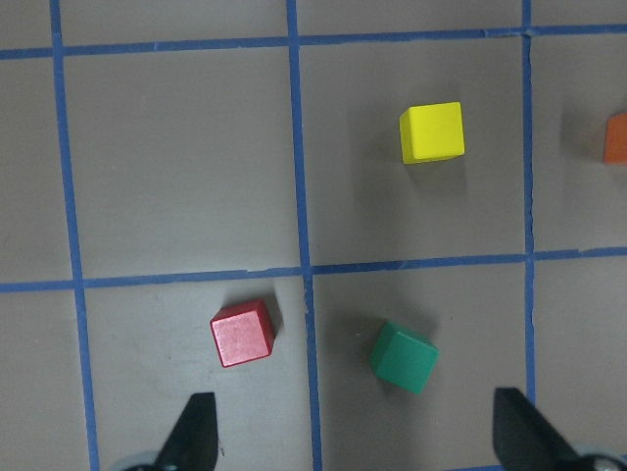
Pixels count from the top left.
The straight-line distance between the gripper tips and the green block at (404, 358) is 29.3 cm.
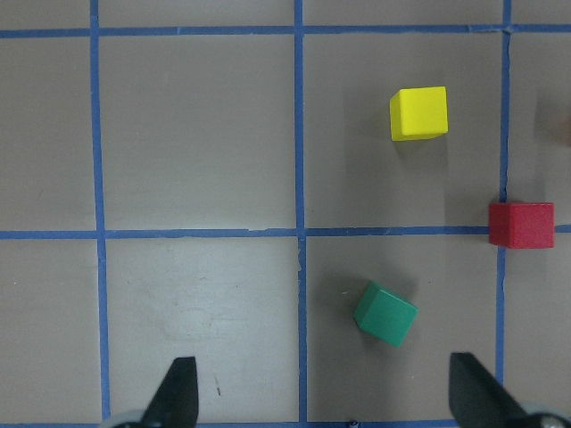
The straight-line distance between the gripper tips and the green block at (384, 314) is 30.1 cm.
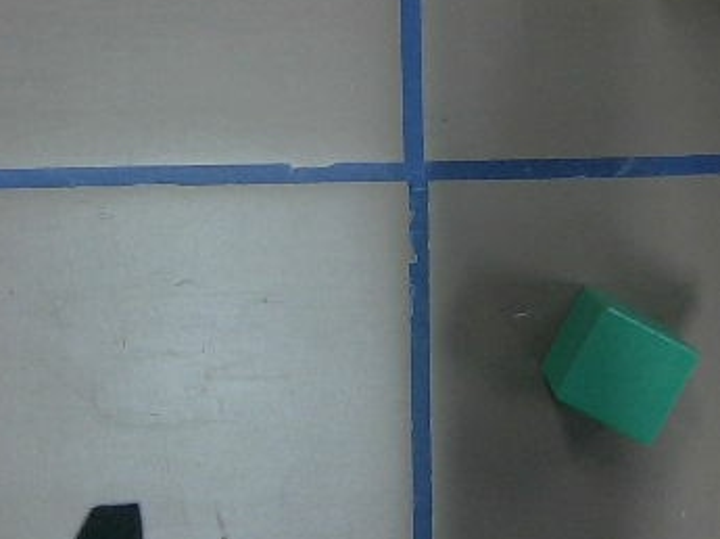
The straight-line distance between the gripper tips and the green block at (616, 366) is 29.4 cm.
